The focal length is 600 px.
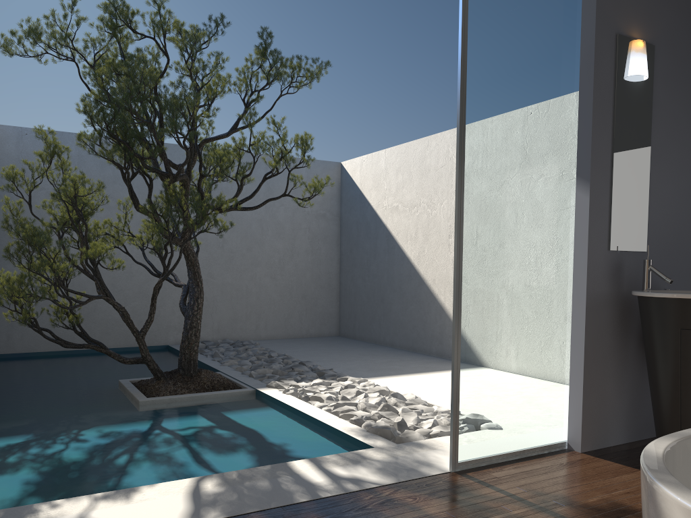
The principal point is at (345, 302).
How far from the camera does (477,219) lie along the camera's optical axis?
3.22m

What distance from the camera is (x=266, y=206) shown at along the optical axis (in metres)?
8.84

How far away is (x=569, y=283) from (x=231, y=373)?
12.0ft

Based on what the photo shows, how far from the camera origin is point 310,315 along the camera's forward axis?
9.30 m

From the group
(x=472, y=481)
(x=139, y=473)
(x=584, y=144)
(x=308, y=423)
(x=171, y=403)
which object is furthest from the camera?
(x=171, y=403)

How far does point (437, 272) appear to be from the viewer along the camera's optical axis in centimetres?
738

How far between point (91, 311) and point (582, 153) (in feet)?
20.9

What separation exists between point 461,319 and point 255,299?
19.6 feet

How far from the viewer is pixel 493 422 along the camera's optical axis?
132 inches

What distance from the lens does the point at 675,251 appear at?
3918 millimetres

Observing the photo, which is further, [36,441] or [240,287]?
[240,287]

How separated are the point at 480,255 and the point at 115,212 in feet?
19.6

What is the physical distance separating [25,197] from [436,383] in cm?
544

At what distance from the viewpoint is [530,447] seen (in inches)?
138

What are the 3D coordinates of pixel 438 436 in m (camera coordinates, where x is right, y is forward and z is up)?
(0.61, 3.91, -0.88)

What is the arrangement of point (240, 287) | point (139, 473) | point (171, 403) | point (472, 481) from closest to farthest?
point (472, 481) < point (139, 473) < point (171, 403) < point (240, 287)

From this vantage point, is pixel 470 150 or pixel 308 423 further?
pixel 308 423

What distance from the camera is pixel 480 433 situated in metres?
3.32

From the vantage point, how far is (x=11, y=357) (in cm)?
731

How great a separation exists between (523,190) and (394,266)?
15.8ft

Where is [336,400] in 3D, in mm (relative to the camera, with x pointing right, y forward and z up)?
(-74, 4863, -805)

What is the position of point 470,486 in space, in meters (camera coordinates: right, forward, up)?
(0.63, 2.99, -0.92)
